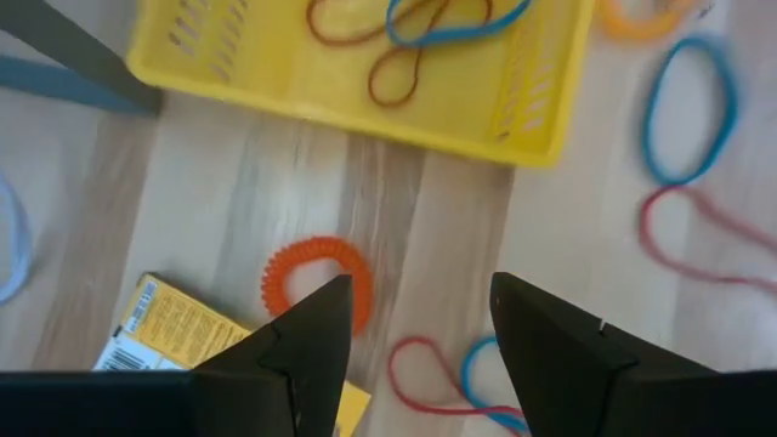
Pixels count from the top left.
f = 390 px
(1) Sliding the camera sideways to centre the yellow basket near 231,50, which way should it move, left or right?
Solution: Left.
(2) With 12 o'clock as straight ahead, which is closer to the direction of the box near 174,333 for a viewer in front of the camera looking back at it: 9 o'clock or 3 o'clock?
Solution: 3 o'clock.
